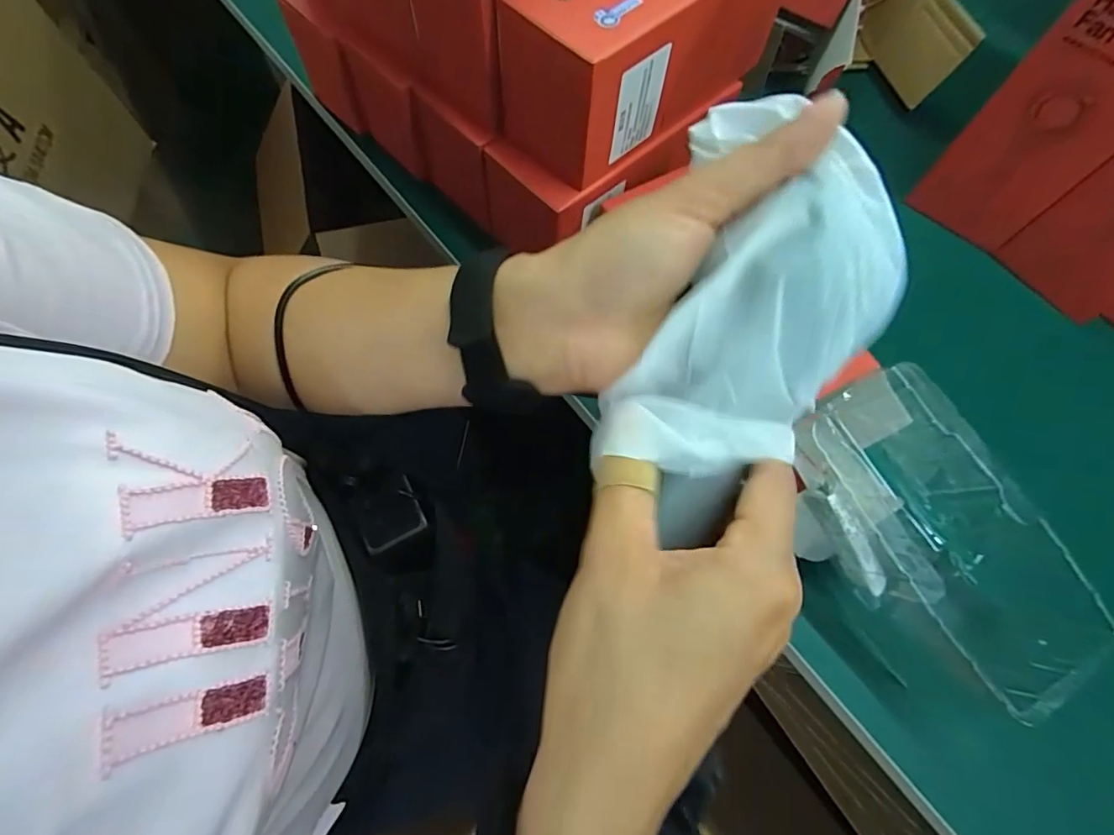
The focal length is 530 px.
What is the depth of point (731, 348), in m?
0.171
